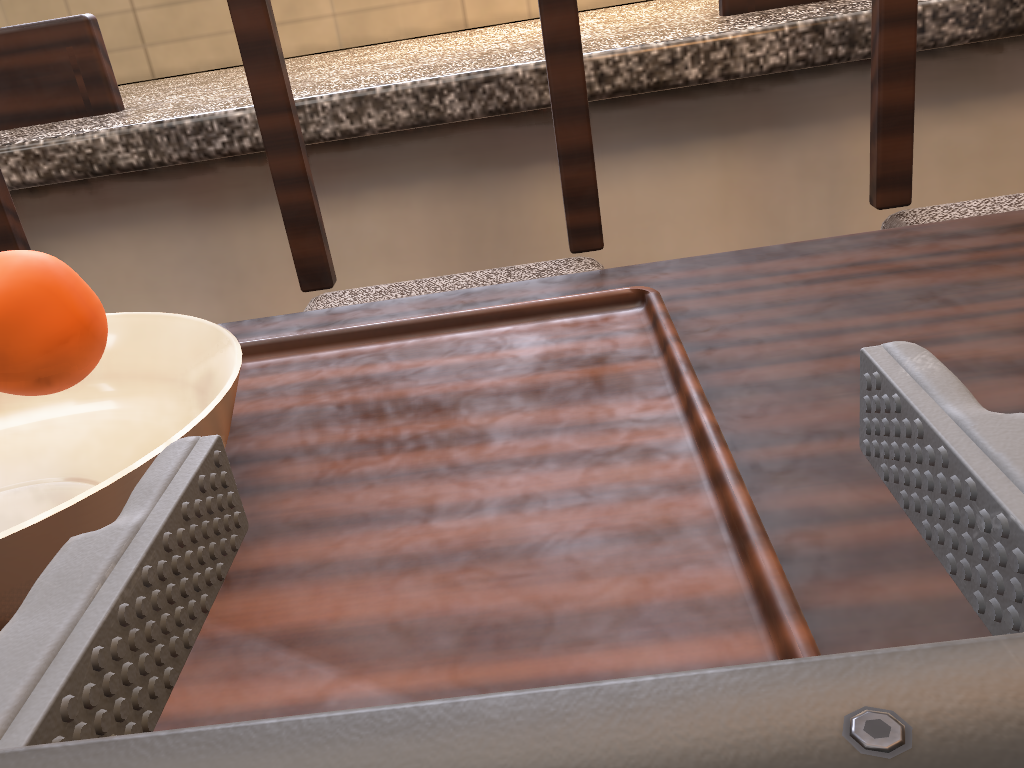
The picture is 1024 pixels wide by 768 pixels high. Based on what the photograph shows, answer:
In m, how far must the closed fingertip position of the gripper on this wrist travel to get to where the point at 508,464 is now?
0.415

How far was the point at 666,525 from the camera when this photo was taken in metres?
0.491

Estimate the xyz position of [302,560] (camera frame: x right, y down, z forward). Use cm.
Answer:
(-11.7, 9.8, 51.3)

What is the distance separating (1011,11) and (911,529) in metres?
0.929

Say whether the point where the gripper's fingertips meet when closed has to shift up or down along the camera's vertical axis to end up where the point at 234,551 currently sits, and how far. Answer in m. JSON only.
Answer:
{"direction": "down", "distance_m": 0.019}

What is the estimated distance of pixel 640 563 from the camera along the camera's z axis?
18.29 inches

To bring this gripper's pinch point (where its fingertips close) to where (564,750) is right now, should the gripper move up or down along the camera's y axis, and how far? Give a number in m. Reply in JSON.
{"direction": "down", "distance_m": 0.017}

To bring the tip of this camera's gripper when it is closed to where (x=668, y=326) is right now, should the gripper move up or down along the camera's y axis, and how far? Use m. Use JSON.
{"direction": "up", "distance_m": 0.054}

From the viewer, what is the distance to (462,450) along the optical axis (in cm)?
60.3

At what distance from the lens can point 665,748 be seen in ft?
0.223

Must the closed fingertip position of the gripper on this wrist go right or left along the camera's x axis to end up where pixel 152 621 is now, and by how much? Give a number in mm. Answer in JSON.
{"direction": "left", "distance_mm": 55}

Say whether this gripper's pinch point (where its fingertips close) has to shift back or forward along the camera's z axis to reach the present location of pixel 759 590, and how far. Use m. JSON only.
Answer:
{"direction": "forward", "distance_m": 0.260}

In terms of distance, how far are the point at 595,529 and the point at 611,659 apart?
0.335 feet

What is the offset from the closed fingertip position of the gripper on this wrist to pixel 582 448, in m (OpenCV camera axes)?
(0.039, 0.031, 0.418)

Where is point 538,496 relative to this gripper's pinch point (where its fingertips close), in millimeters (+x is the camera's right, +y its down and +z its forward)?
(10, 56, 374)

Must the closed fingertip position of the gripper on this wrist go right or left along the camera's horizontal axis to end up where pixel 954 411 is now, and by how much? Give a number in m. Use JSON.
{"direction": "right", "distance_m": 0.058}

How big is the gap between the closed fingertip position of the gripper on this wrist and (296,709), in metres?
0.294

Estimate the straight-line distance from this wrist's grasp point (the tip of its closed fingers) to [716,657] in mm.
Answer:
270

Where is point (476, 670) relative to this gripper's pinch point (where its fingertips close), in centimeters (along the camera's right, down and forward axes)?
(-2.1, 11.8, 24.8)

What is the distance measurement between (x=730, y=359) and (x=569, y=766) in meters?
0.651
